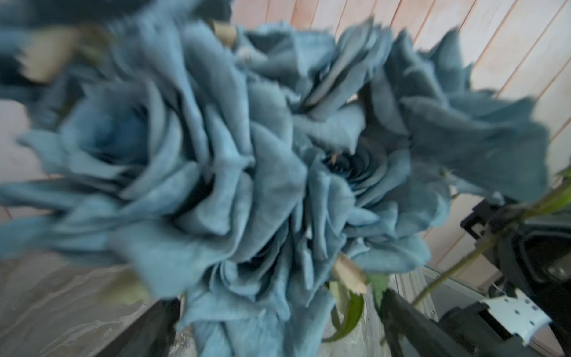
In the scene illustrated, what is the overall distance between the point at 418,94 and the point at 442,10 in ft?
1.935

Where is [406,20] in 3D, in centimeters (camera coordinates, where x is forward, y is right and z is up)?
(49.8, 28.1, 34.5)

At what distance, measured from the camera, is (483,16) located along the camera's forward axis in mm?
461

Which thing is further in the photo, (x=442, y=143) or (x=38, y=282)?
(x=38, y=282)

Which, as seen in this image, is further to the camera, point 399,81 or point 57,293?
point 57,293

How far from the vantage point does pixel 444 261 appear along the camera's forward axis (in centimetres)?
64.8

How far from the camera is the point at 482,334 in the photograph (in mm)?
316

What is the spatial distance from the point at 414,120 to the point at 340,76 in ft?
0.106

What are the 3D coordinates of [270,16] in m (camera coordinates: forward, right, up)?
(0.574, -0.044, 0.414)

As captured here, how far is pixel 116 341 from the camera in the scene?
64 mm

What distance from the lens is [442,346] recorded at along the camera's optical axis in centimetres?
6.2

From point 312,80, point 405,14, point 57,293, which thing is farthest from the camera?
point 405,14

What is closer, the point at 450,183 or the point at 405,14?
the point at 450,183

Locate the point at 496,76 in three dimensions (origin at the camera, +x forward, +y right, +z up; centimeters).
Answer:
(48.4, 47.4, 21.4)

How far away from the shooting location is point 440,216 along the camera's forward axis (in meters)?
0.084

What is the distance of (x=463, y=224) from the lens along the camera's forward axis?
0.708ft

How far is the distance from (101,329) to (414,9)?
0.817 m

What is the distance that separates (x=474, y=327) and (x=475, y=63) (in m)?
0.508

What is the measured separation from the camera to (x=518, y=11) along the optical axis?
44.4cm

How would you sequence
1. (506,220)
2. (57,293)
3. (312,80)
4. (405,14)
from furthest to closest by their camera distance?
(405,14) > (57,293) > (506,220) > (312,80)

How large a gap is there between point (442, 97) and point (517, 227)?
0.118 m

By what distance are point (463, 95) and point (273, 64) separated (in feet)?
0.228

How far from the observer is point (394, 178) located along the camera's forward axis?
0.281ft
